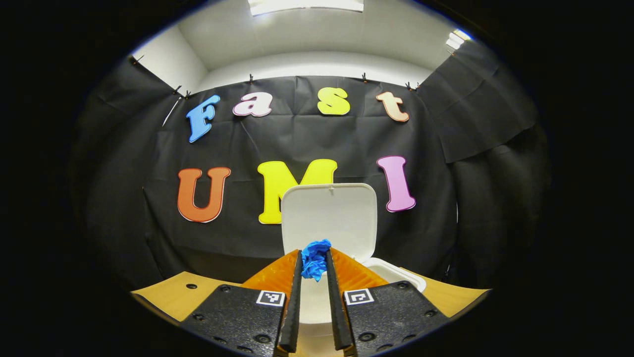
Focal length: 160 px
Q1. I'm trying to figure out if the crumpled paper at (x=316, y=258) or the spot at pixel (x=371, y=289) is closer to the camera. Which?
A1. the spot at pixel (x=371, y=289)

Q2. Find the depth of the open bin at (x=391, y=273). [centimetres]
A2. 20.8 cm

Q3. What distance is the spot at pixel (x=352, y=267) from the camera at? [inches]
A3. 4.0 in

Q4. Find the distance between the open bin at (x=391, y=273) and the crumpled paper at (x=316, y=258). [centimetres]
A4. 18.1 cm

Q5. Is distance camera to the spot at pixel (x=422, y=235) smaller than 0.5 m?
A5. no

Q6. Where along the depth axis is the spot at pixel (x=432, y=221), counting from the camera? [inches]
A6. 23.6 in

